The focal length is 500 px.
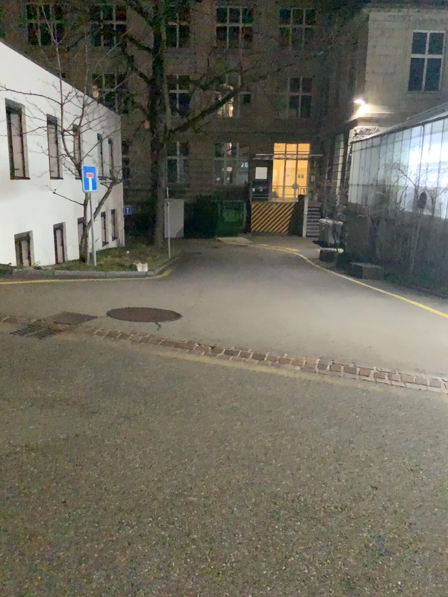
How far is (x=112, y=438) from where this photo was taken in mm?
3264

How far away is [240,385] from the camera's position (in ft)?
14.1

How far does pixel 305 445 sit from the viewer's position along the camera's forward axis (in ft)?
10.9

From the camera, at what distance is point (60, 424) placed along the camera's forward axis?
11.2 feet

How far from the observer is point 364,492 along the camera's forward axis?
2.83 metres

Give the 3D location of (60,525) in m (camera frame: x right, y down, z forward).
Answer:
(-0.79, 1.13, 2.42)

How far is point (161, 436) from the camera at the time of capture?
11.0ft

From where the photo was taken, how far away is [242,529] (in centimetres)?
247

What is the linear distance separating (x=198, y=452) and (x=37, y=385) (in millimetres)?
1633

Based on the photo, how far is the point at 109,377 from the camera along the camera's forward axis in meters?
4.26

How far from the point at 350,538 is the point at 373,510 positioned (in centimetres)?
29

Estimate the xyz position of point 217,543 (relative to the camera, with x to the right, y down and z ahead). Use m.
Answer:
(-0.03, 1.20, 2.37)

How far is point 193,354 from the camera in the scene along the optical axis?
16.1 ft

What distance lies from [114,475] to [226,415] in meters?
1.10

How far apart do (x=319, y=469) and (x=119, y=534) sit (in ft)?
4.22

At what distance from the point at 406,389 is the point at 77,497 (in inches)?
115

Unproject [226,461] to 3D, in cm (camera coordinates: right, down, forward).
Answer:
(2, 105, 308)
